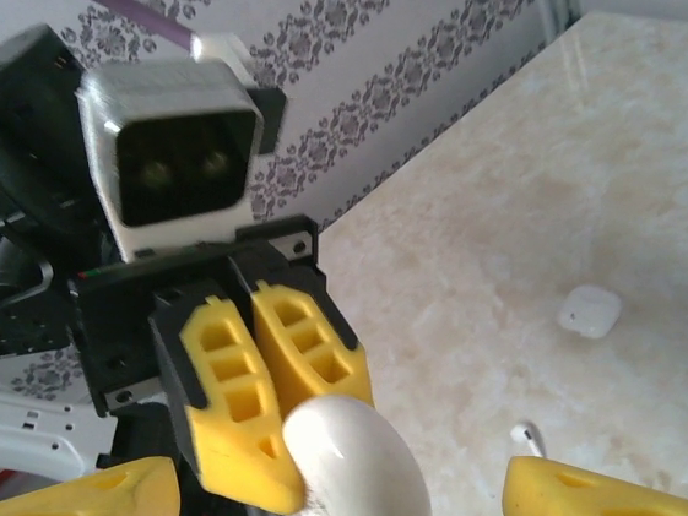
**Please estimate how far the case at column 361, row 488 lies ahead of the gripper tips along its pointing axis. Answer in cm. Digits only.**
1.6

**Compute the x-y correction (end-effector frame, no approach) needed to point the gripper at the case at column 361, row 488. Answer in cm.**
right by 0.5 / down by 1.9

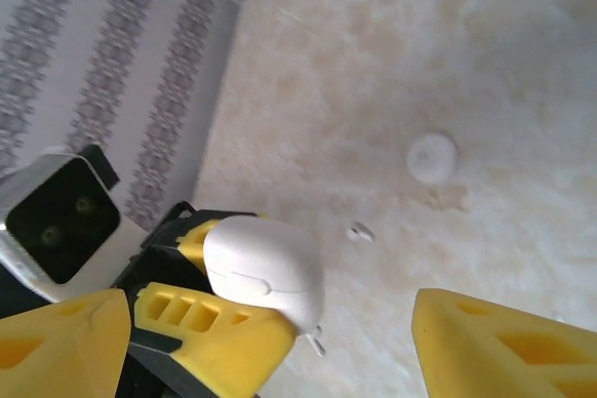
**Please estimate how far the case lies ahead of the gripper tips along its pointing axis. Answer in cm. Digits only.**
3.6

